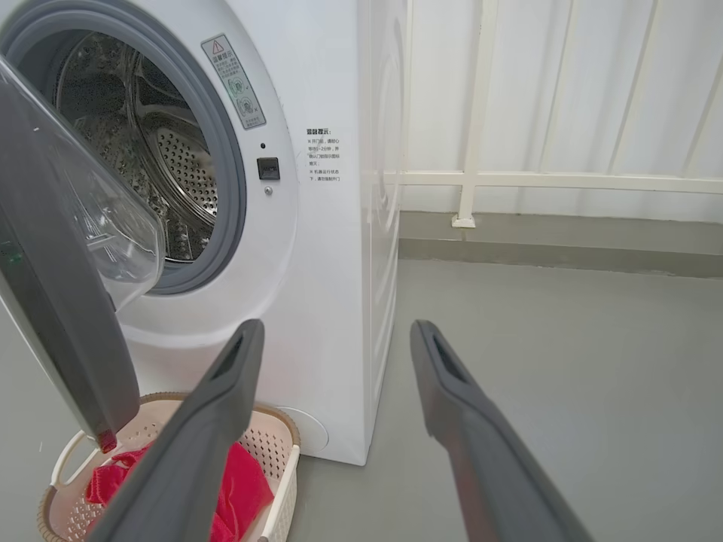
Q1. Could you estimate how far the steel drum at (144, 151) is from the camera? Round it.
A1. Estimated at 68 cm.

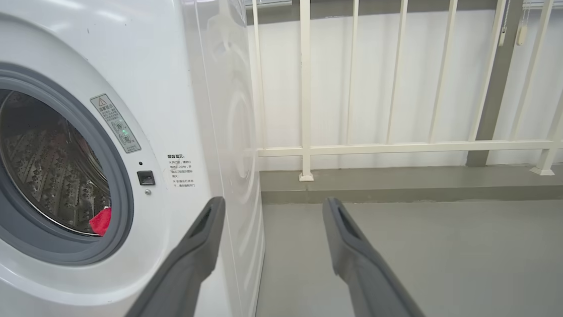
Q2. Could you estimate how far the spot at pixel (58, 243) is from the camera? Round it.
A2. Estimated at 42 cm.

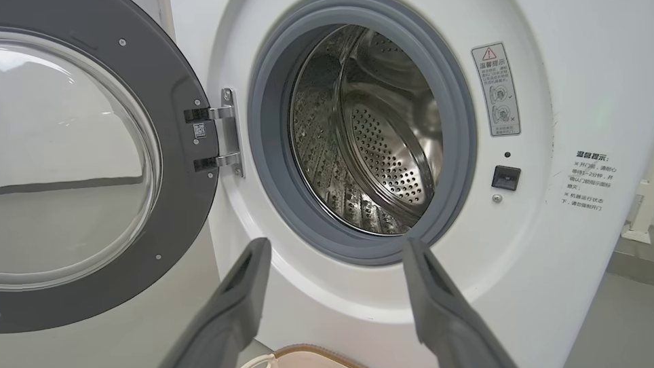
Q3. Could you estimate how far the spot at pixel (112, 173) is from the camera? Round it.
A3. Estimated at 42 cm.

